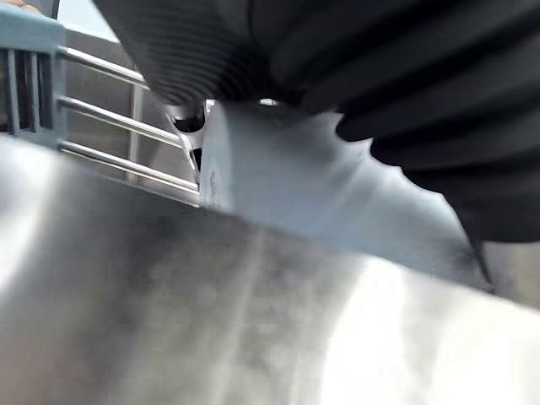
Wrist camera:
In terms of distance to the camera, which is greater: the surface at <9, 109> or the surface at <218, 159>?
the surface at <9, 109>
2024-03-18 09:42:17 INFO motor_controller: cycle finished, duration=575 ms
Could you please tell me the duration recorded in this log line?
The recorded duration is 575 ms.
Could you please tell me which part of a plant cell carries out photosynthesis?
The chloroplast
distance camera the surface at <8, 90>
0.154 meters
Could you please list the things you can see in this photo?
Metal surfaces, metal bars, grey-blue plastic piece, black ribbed part
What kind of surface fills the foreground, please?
Shiny, smooth metal
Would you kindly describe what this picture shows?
A blurry close-up shows a shiny metal surface in front, with a black ribbed part above it and some metal bars attached to a grey-blue plastic piece at the left.
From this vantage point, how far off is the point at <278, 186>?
0.078 meters
